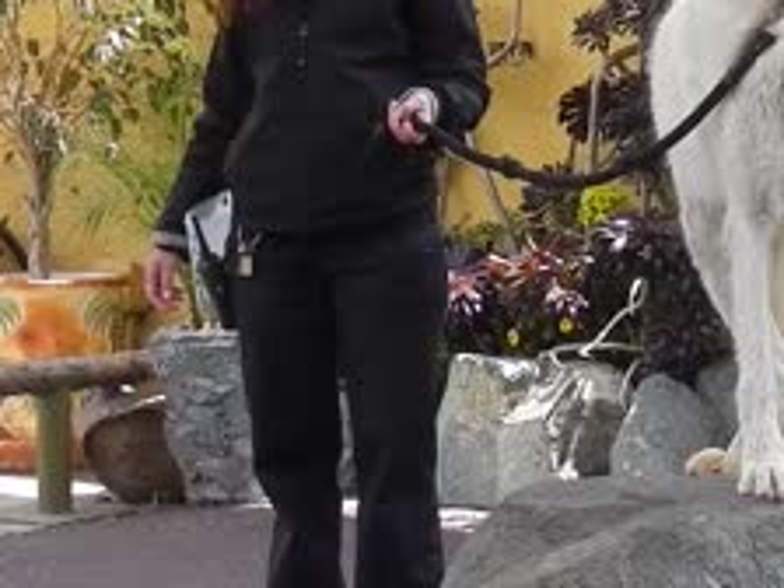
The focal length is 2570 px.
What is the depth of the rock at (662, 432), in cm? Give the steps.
Edges: (616, 433), (730, 433)
Real span ≈ 30.8 cm
Span in the image = 730 - 616 = 114 px
Distance from the camera = focal length × real span / span in the image = 2570 × 30.8 / 114 = 694.4 cm
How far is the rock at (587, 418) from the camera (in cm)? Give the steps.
Edges: (601, 362), (567, 478)
Real span ≈ 34.3 cm
Span in the image = √((601 - 567)² + (478 - 362)²) = 121 px
Distance from the camera = focal length × real span / span in the image = 2570 × 34.3 / 121 = 728.5 cm
